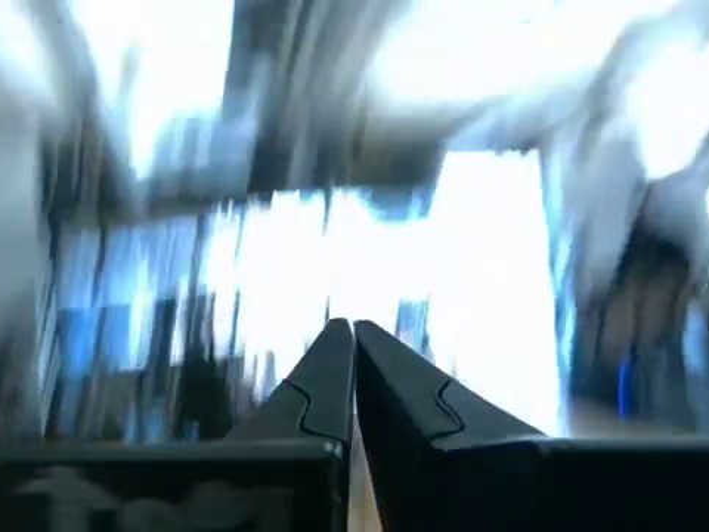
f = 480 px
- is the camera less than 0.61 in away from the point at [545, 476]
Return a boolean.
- False
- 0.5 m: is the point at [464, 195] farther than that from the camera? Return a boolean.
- True
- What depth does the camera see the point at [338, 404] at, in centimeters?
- 6.8 cm
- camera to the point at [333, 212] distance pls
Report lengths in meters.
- 0.825 m
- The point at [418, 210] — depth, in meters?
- 0.869 m
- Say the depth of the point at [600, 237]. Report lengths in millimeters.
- 888 mm
